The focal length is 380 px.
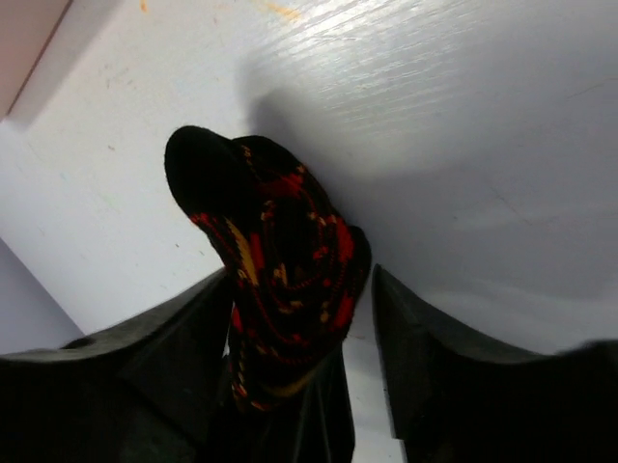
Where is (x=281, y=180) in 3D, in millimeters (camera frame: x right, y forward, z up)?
(-13, 141, 18)

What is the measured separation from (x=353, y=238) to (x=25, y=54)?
8.45 inches

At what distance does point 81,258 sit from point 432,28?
1.422ft

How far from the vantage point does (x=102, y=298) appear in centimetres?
45.6

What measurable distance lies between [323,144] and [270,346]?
77mm

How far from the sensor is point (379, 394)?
231mm

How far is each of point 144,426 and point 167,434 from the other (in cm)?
1.3

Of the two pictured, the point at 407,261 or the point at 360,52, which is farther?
the point at 407,261

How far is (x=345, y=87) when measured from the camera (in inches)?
5.03

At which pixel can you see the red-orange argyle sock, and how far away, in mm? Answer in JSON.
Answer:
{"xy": [275, 232], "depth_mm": 132}

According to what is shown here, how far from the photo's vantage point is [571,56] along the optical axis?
0.297 feet

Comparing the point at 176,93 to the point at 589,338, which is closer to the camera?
the point at 589,338

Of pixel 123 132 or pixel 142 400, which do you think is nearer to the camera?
pixel 142 400

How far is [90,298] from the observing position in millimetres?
493

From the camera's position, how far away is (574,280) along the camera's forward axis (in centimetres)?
12.2

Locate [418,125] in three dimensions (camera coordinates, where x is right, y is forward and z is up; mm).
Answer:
(33, 121, 33)

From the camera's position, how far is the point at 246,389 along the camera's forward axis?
0.131 m

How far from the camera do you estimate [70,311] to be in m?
0.623
